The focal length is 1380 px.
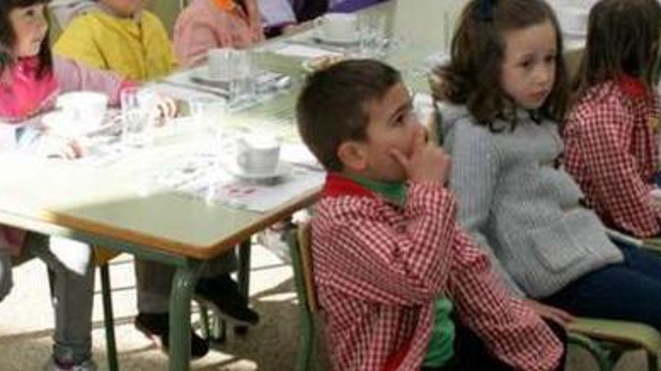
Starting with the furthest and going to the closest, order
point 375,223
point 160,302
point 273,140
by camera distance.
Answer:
point 160,302 → point 273,140 → point 375,223

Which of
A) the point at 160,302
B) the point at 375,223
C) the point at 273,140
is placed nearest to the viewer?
the point at 375,223

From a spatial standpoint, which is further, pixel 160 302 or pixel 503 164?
pixel 160 302

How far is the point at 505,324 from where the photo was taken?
2241 mm

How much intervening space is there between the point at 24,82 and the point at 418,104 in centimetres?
83

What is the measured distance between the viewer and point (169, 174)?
7.96ft

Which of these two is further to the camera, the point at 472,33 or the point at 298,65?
the point at 298,65

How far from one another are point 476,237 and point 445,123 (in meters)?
0.22

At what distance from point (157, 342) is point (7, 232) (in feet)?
2.18

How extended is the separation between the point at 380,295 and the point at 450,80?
0.61 metres

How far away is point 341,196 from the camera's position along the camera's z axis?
2.11 meters

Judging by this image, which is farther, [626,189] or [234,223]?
[626,189]

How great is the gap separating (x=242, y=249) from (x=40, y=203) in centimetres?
116

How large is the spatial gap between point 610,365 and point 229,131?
85cm

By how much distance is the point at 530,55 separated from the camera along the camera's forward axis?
2.49m

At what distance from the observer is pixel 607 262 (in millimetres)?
2595

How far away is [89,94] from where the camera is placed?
2.70m

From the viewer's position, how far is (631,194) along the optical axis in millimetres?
2844

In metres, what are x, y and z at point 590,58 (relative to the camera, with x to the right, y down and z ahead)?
(0.53, -0.26, 2.86)

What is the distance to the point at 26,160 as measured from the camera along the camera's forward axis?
247 cm

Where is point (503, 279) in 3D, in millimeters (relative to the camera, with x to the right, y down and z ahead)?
(304, 166, 2485)

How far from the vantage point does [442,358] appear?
219 centimetres

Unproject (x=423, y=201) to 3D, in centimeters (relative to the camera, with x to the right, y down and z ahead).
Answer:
(14, 2, 206)
